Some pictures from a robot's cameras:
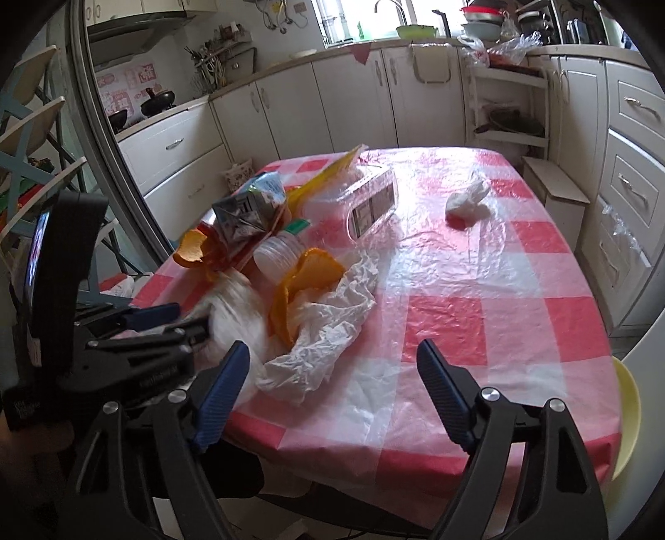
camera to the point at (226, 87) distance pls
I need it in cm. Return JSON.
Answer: {"result_cm": 115.6}
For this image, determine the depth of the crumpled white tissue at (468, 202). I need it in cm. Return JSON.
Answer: {"result_cm": 24.4}
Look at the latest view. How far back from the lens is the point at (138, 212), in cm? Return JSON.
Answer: {"result_cm": 50.9}
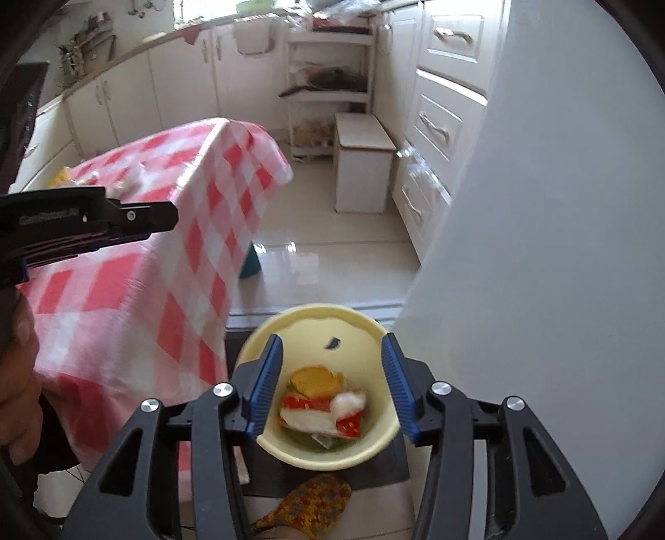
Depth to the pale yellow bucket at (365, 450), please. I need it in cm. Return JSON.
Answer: {"result_cm": 24.0}
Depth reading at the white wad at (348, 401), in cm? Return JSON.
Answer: {"result_cm": 42.0}
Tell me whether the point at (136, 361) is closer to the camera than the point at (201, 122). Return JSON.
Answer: {"result": true}
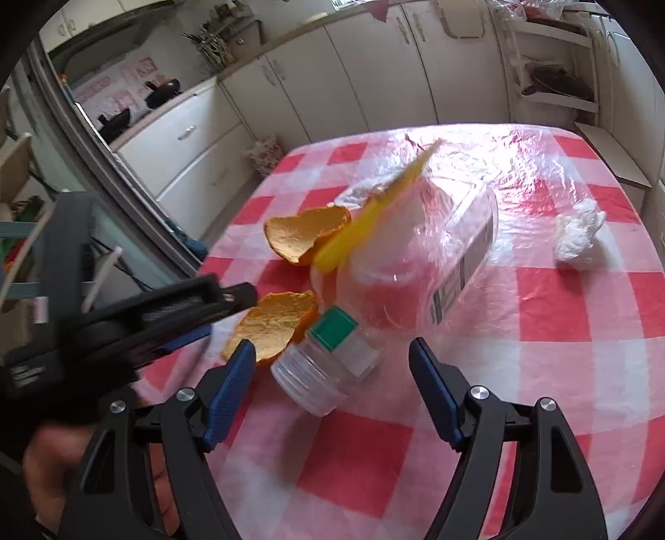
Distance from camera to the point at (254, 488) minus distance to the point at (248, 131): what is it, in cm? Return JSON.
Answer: {"result_cm": -125.6}
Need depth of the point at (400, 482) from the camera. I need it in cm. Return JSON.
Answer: {"result_cm": 9.7}
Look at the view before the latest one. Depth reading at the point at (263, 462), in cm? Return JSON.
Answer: {"result_cm": 41.0}
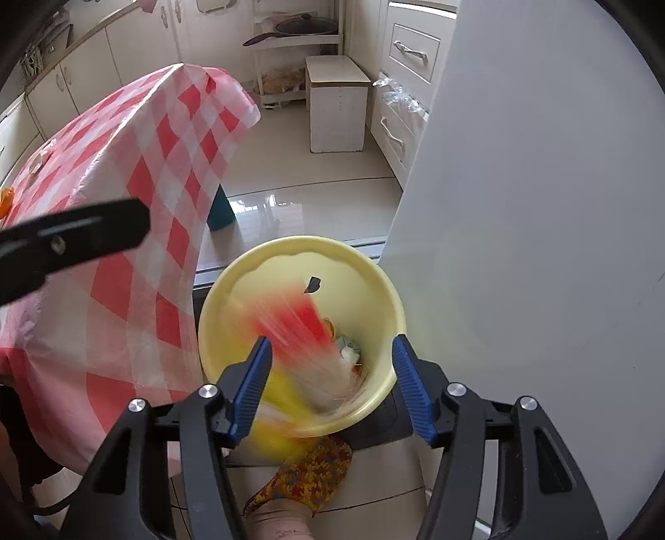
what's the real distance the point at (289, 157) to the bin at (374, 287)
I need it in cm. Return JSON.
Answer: {"result_cm": 64.0}
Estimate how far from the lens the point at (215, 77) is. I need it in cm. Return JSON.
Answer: {"result_cm": 36.1}
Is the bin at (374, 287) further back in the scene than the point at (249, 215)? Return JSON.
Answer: {"result": false}
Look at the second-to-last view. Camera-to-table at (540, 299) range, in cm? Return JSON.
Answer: {"result_cm": 12.4}
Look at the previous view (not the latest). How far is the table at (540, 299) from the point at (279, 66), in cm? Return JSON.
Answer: {"result_cm": 145.0}
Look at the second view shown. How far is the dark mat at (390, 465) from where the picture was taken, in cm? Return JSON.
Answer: {"result_cm": 40.9}
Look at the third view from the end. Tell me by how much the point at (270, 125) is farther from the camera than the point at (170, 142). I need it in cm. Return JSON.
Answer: {"result_cm": 81.6}
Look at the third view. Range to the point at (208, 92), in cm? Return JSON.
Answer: {"result_cm": 105.3}
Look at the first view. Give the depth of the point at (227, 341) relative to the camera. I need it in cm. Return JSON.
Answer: {"result_cm": 16.1}
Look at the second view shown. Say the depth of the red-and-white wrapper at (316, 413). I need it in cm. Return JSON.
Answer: {"result_cm": 42.3}
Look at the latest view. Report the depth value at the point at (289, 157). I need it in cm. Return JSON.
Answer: {"result_cm": 75.4}
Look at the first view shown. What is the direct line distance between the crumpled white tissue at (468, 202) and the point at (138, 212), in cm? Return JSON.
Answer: {"result_cm": 71.1}
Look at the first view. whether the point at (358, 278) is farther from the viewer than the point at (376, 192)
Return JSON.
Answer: {"result": false}
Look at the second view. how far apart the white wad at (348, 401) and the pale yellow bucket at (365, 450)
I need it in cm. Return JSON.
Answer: {"result_cm": 18.1}
